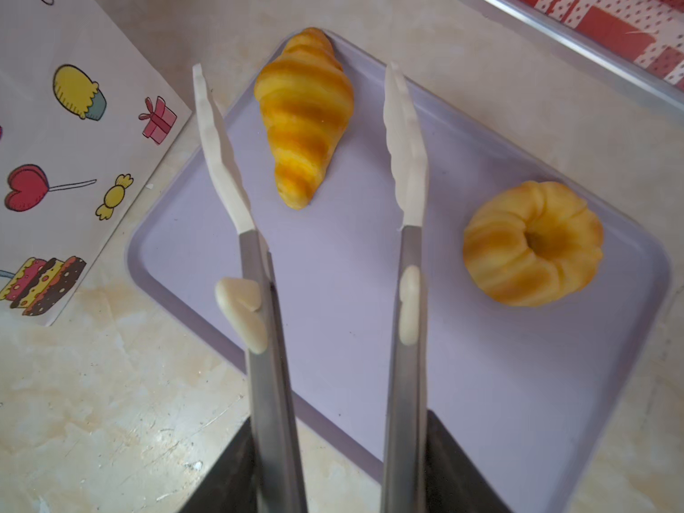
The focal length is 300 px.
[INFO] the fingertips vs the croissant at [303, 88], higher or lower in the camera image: lower
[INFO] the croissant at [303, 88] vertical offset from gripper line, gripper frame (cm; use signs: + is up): 9.8
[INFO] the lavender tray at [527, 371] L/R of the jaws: right
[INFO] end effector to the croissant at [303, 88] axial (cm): 21.2
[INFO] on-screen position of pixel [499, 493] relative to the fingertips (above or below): below
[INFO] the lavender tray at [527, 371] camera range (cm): 23.9
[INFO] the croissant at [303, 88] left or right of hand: left
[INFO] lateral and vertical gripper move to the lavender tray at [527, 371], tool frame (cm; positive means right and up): 14.9, -8.9
